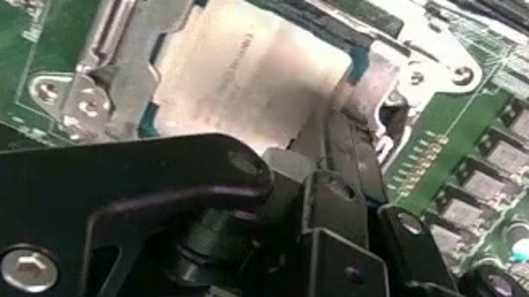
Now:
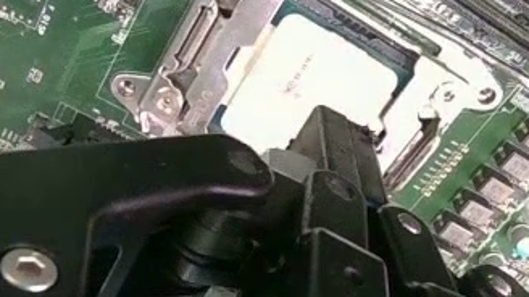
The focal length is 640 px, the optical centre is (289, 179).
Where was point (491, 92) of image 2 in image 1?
[467, 72]
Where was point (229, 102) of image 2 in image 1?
[160, 99]
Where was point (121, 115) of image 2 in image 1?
[46, 123]
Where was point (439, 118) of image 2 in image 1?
[408, 105]
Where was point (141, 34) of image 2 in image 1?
[56, 29]
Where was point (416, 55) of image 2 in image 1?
[373, 33]
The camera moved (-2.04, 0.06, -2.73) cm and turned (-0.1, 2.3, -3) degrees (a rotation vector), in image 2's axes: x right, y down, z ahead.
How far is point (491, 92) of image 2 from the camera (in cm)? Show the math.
Same point in image 1: (467, 72)
Lens distortion: small
Corrected for the turn = (467, 72) rotated by (0.1, -2.3, 3) degrees = (445, 81)
Parallax in x = 445 - 491 = -46 px
Pixels from centre = 445 - 289 = 156 px
Depth = (focal length · move right - pixels from centre · move ahead) / parallax = (640 · (-2.04) - 156 · (-2.73)) / (-46) = (-1305.6 - (-425.88)) / (-46) = -879.72 / (-46) = 19.1 cm
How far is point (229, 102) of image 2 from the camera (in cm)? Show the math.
Same point in image 1: (160, 99)
Lens distortion: small
Corrected for the turn = (160, 99) rotated by (0.1, -2.3, 3) degrees = (137, 90)
Parallax in x = 137 - 229 = -92 px
Pixels from centre = 137 - 289 = -152 px
Depth = (focal length · move right - pixels from centre · move ahead) / parallax = (640 · (-2.04) - (-152) · (-2.73)) / (-92) = (-1305.6 - 414.96) / (-92) = -1720.56 / (-92) = 18.7 cm
